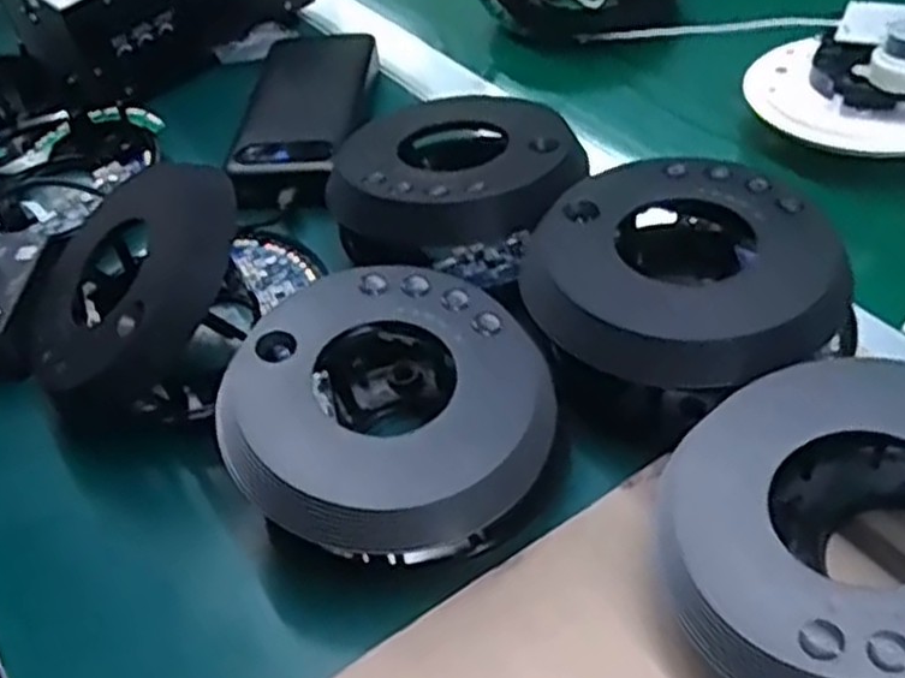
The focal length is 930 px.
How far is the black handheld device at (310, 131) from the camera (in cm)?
56.5
